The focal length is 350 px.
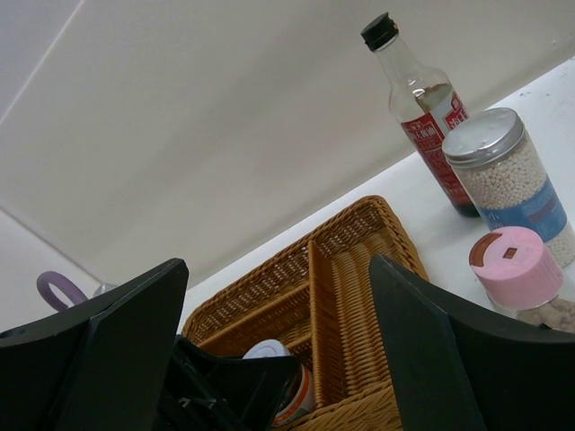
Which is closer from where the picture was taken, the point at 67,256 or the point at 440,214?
the point at 440,214

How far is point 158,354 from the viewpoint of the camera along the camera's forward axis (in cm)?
11.5

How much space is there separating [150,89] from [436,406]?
68.6 centimetres

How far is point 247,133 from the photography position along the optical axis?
26.41 inches

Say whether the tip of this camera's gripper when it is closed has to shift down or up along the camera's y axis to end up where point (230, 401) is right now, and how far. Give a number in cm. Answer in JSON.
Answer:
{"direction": "down", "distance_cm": 11.8}

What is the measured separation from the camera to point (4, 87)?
0.678 meters

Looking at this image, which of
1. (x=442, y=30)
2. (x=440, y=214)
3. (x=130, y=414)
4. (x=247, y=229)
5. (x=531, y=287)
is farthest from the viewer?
(x=247, y=229)

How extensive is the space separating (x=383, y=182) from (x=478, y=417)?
1.898 ft

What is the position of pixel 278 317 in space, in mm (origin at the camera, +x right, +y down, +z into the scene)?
(-14, 135, 482)

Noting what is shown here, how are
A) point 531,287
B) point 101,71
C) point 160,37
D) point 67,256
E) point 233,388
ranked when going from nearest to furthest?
1. point 531,287
2. point 233,388
3. point 160,37
4. point 101,71
5. point 67,256

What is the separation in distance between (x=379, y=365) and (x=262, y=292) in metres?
0.265

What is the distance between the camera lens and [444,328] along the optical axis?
7.8 centimetres

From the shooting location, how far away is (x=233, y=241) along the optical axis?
2.744 ft

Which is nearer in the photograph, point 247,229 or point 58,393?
point 58,393

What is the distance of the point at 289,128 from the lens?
0.657m

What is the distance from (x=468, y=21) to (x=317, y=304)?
479 mm

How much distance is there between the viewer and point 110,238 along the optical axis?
0.869 metres

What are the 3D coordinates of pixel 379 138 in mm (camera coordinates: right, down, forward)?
(167, -148, 651)

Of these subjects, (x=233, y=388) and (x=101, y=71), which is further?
(x=101, y=71)

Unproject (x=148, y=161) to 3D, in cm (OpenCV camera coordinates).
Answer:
(-29.0, -11.9, 72.8)

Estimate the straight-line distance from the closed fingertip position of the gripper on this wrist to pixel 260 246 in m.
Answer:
0.631

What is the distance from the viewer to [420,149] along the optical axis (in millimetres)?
388

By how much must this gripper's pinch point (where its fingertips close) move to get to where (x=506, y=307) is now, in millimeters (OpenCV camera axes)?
(150, 40, 84)

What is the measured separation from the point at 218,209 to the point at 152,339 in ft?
2.249

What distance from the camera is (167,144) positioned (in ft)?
2.299

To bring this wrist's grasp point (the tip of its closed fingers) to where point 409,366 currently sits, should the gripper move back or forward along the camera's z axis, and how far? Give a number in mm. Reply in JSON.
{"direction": "back", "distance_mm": 47}

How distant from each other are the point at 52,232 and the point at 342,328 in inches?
31.73
